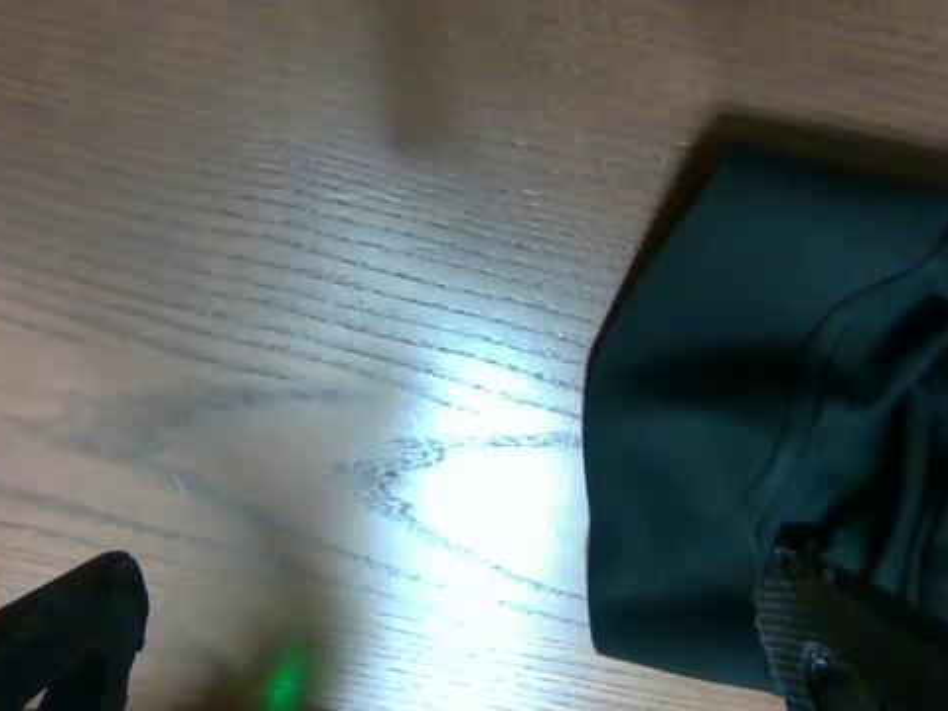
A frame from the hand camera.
**Question:** The gripper must shift which way to line up with the black fabric at (836, 364), left or right?
**Answer:** Right.

**Question:** how far ahead of the gripper tips is the black fabric at (836, 364) along its axis
**Answer:** 10.9 cm.

